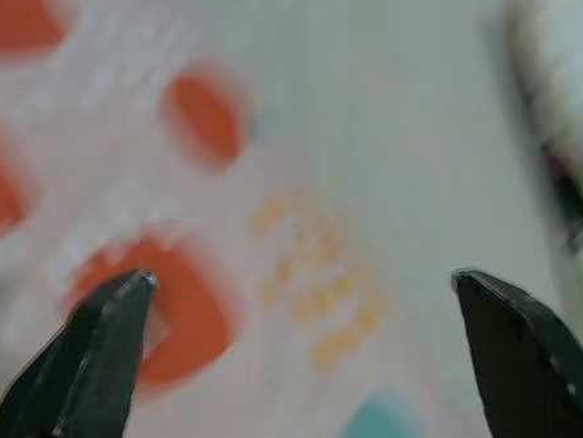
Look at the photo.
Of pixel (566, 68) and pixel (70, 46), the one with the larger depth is pixel (566, 68).
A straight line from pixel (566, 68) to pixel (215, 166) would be 20 inches long.
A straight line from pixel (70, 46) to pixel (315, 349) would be 8 inches long.
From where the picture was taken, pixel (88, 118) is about 10 inches away.
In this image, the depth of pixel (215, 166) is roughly 11 inches.
